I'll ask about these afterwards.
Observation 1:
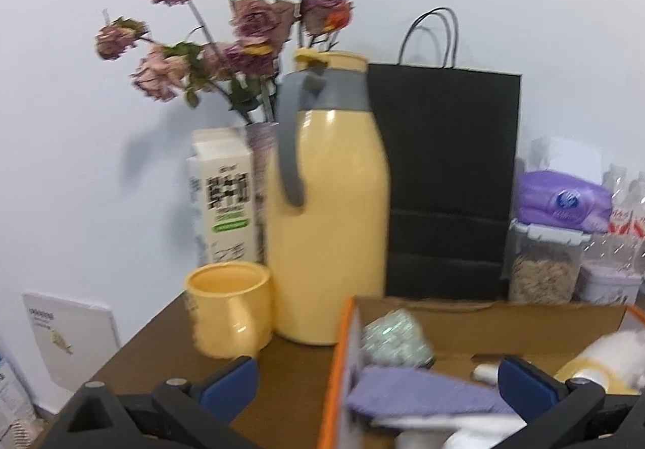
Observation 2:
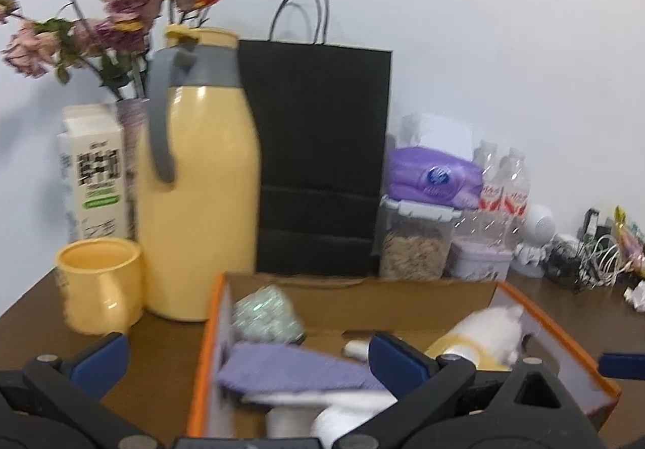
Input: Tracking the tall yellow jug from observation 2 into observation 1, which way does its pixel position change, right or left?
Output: right
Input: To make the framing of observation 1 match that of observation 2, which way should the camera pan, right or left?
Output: right
